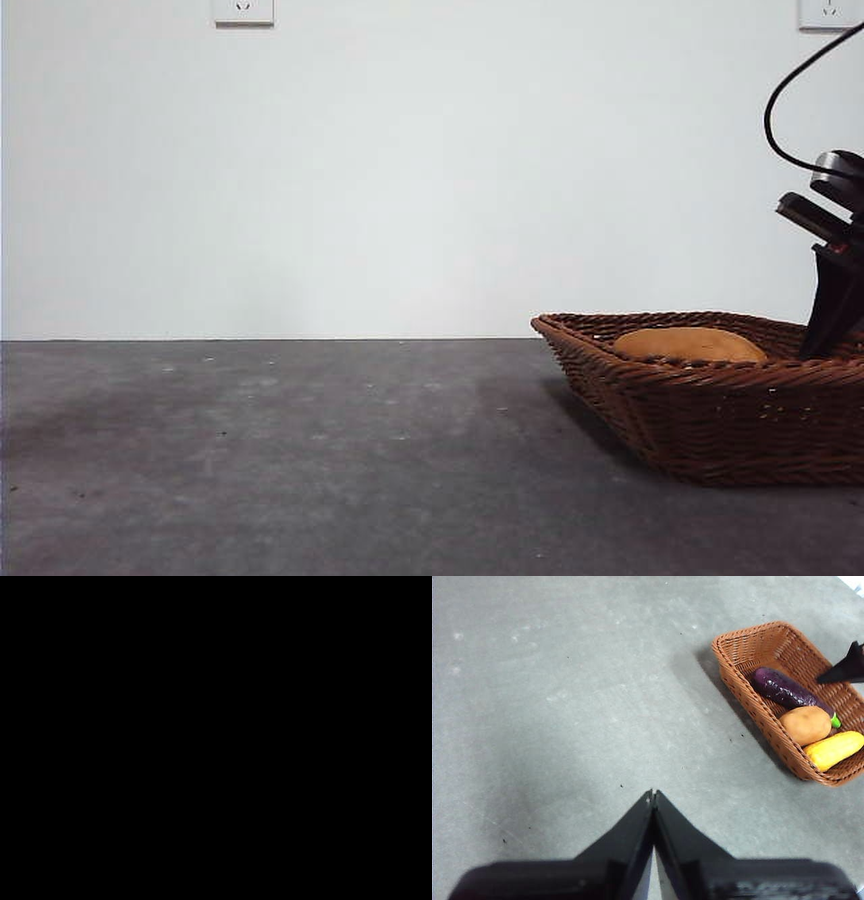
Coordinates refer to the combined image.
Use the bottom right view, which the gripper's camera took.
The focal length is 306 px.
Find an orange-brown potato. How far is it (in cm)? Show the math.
Pixel: (805, 724)
Edges: (799, 706), (816, 742)
Size in the image = √((816 − 799)² + (742 − 706)²) = 40 px
Real size ≈ 5.7 cm
Distance = focal length × real size ÷ size in the image = 306 × 5.7 ÷ 40 = 43.6 cm
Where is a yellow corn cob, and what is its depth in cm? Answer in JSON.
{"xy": [833, 750], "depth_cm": 42.8}
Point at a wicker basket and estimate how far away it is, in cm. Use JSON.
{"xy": [749, 704], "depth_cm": 47.6}
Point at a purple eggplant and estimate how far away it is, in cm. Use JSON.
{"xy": [783, 687], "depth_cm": 49.6}
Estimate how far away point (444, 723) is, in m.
0.40
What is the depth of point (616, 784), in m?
0.40
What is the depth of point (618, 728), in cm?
45.2
